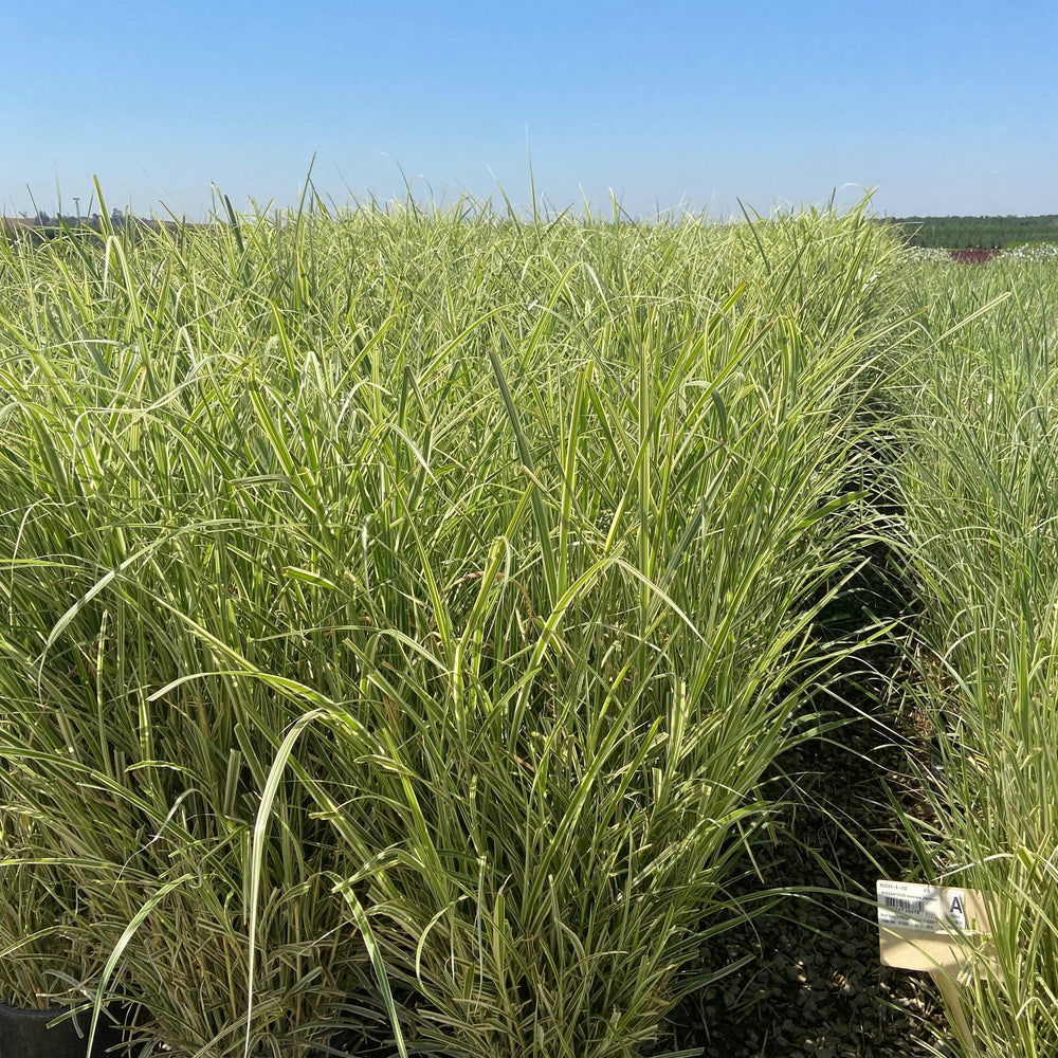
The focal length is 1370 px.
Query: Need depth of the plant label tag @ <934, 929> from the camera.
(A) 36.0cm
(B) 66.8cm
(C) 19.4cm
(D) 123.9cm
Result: D
